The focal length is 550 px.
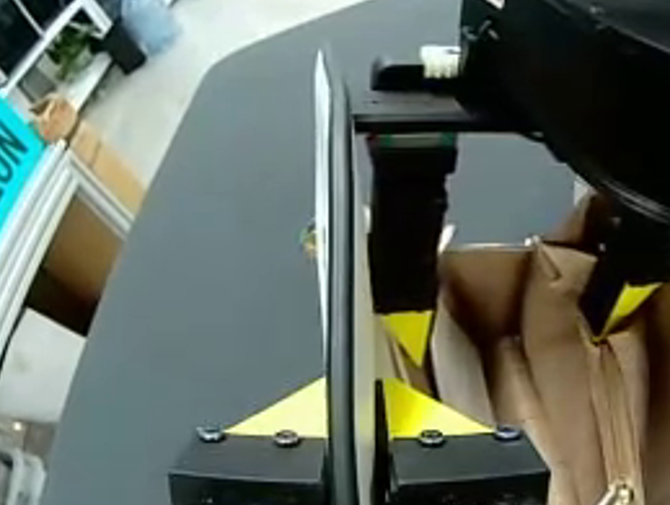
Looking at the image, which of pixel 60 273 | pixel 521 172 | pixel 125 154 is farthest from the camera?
pixel 125 154

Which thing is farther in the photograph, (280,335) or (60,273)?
(60,273)

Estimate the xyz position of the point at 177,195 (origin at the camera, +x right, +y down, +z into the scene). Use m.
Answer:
(-0.171, -0.059, 0.575)

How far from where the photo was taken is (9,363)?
107.7 cm

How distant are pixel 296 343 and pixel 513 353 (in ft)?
0.528

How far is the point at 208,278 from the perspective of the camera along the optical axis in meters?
0.469

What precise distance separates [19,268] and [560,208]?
0.819m

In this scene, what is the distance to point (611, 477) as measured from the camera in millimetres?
205

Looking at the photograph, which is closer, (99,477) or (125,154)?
(99,477)

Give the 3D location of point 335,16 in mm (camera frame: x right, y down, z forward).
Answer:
(-2, -305, 668)

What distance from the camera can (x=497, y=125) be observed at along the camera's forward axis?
0.441 ft

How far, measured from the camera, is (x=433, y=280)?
0.188 m

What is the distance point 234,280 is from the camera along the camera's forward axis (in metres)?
0.453

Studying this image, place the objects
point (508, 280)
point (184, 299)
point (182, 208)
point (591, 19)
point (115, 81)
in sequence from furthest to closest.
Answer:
point (115, 81), point (182, 208), point (184, 299), point (508, 280), point (591, 19)

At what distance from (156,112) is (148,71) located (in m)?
0.689

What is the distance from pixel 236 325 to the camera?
422 mm

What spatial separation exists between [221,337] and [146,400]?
0.084 meters

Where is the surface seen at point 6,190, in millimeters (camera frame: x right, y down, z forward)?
(-589, -94, 851)

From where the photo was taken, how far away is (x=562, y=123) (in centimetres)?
9.7

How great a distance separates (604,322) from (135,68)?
3882 mm

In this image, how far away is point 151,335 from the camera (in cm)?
46.0

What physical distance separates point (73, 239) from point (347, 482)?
1118 millimetres

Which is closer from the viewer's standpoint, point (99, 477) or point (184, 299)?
point (99, 477)
